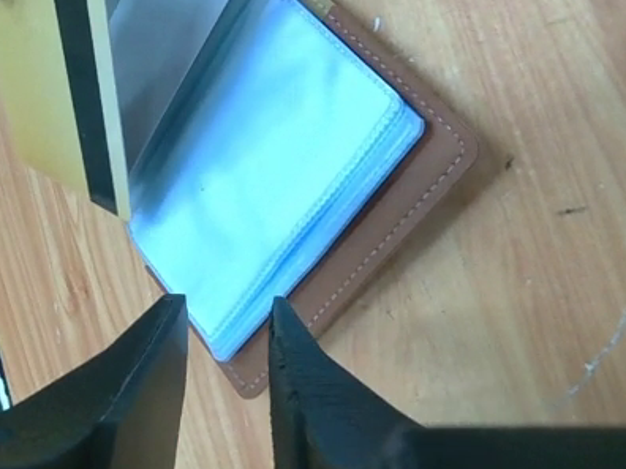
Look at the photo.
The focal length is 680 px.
What is the Euclidean distance between the card holder near [283, 161] and the yellow card near [62, 67], in mm? Tell me briefly.
Estimated: 67 millimetres.
Work out how far the surface at [245, 68] is from the surface at [514, 307]. Use mm. Tell me briefly.
That's roughly 97 millimetres.
Which is nearer to us in this shot, the surface at [282, 378] or the yellow card near [62, 67]? Tell me briefly.
The closer one is the surface at [282, 378].
Distance of the card holder near [283, 161] from the lens, in mm? Tell me briefly.
Roughly 189 millimetres.
For this image, determine the depth of the surface at [459, 209]. Use mm. Tell me briefly.
Its depth is about 179 millimetres.
What distance separates the surface at [421, 199] from the camera, in mm? Tell me briefly.
It's about 172 millimetres away.
For this image, determine the depth of the surface at [569, 105]. Use mm. Tell me briefly.
It's about 163 millimetres away.
